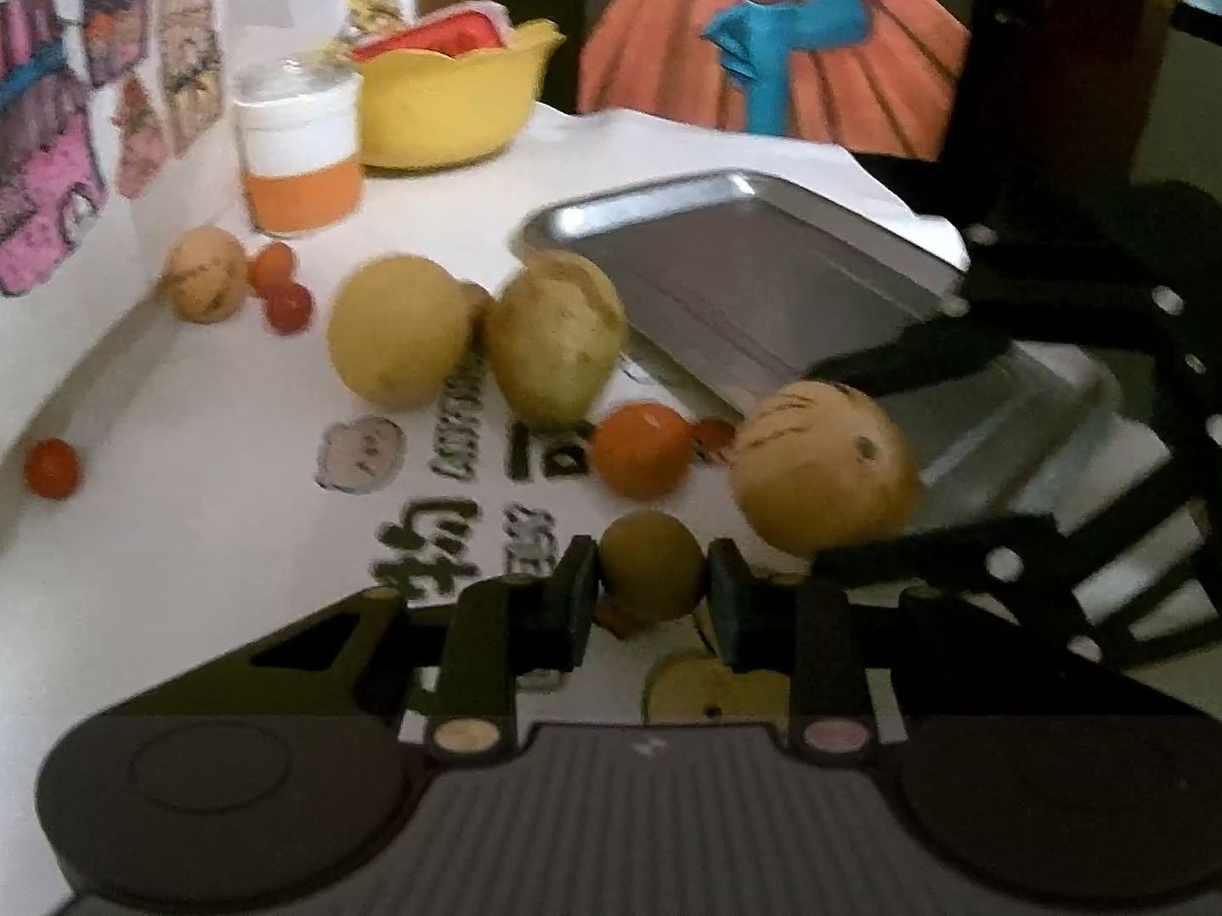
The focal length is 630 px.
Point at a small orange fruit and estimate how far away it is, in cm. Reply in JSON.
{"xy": [643, 442], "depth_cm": 20.0}
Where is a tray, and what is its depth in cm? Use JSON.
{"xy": [742, 277], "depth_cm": 34.2}
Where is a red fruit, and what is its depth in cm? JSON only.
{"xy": [289, 308], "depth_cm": 26.1}
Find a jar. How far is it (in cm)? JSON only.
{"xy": [294, 108], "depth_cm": 29.4}
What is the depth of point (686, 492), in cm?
21.6
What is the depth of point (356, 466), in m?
0.209
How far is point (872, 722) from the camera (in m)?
0.060
